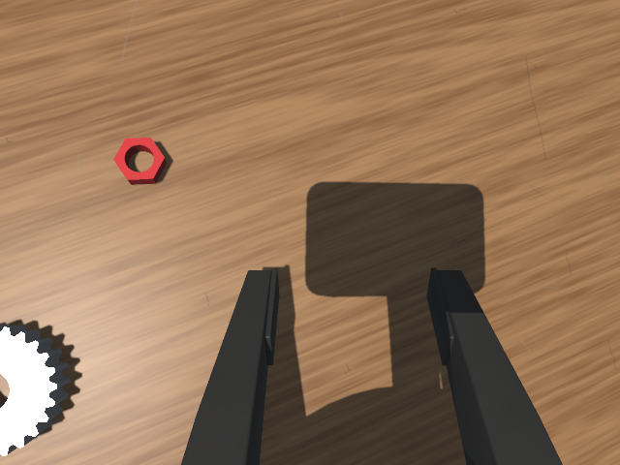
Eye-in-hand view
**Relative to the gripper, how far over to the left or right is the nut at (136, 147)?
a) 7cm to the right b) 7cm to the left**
b)

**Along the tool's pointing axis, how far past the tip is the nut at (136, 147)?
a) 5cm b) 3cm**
b)

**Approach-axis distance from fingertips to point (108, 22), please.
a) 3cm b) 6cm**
b)

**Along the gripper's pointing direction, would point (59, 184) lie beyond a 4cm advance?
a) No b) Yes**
a)

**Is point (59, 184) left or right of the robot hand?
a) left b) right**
a)

